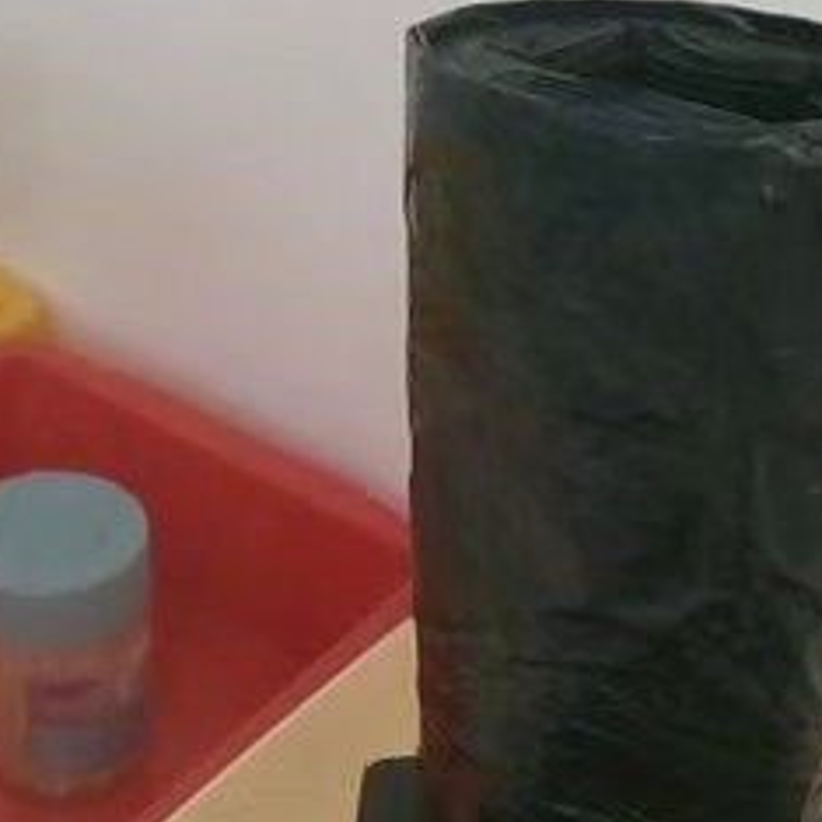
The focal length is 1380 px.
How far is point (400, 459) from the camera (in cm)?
41.8
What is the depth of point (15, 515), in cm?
35.1
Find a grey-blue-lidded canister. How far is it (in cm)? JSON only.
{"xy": [50, 547], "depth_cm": 34.6}
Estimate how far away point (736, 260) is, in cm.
9.2
